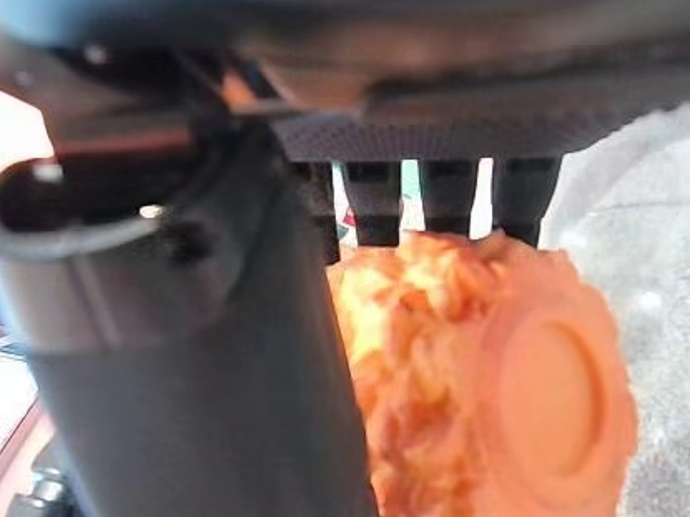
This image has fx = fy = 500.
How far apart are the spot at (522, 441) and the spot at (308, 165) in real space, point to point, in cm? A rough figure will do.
Looks like 6 cm.

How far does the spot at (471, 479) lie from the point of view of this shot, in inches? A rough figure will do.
Roughly 3 in.

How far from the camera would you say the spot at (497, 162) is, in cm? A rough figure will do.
The depth is 10 cm.

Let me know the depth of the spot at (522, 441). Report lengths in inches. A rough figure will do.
3 in, roughly.

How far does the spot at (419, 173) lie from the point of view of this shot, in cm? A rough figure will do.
I'd say 11 cm.

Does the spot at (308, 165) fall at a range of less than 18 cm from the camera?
yes

